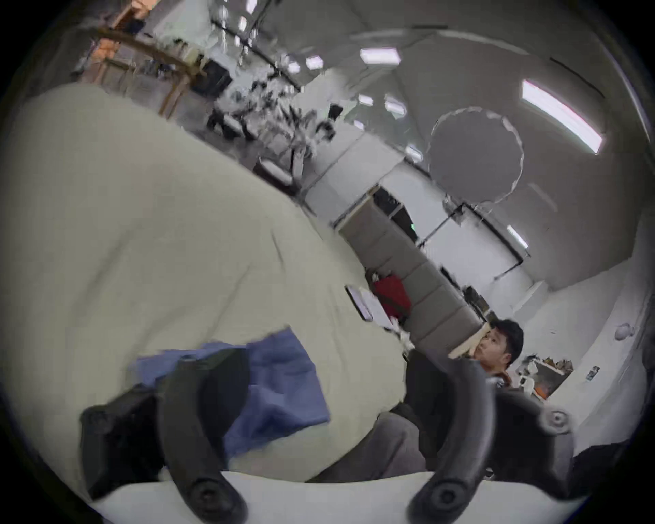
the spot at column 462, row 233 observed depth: 613.7 centimeters
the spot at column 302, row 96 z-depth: 416.4 centimeters
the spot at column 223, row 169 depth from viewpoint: 66.4 centimeters
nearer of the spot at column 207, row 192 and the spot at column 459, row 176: the spot at column 207, row 192
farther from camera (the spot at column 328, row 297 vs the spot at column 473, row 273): the spot at column 473, row 273
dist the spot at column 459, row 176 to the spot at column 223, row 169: 156.9 centimeters
